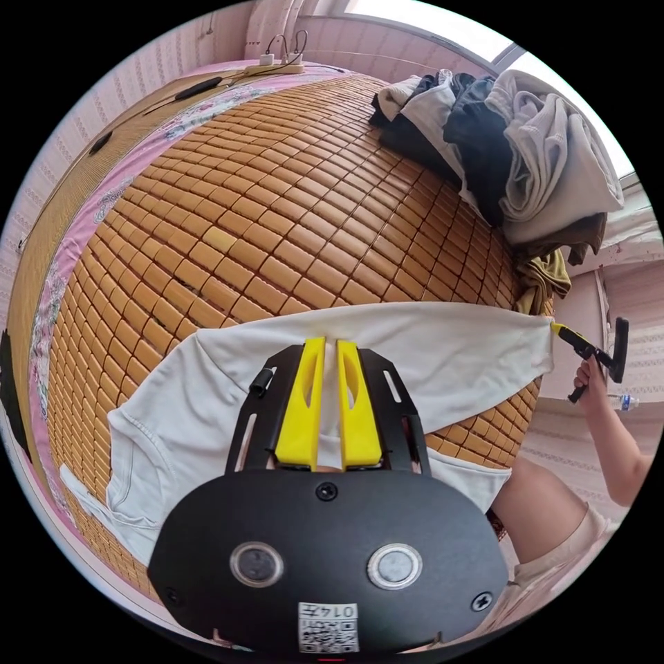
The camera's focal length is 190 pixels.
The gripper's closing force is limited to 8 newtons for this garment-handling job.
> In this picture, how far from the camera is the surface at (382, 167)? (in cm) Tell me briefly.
The camera is separated from the surface at (382, 167) by 23.0 cm.
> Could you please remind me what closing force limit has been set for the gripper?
8 newtons
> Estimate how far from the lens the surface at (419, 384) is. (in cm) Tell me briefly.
The camera is separated from the surface at (419, 384) by 19.7 cm.
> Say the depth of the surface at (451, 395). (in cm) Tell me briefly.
Looking through the camera, the surface at (451, 395) is about 20.6 cm away.
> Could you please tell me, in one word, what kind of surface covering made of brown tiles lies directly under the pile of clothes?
Mat
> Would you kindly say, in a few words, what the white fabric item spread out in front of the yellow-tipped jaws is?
A white long-sleeved top
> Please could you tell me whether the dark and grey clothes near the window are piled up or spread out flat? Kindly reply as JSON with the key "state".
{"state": "piled up"}
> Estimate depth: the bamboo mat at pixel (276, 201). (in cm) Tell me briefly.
The distance between the lens and the bamboo mat at pixel (276, 201) is 19.3 cm.
